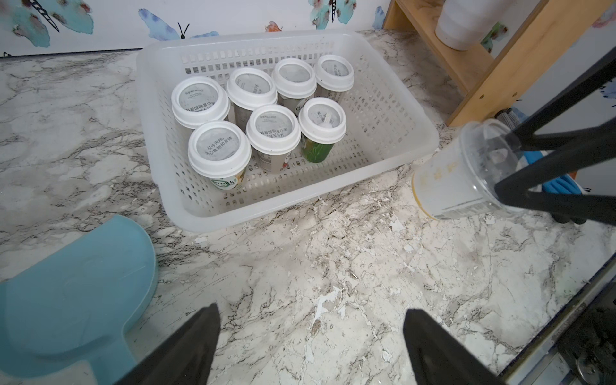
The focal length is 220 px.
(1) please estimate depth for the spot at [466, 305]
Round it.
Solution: 32cm.
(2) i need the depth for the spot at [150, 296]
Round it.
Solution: 24cm.
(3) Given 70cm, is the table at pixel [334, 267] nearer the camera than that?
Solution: Yes.
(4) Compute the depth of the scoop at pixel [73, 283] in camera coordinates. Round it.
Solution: 24cm.
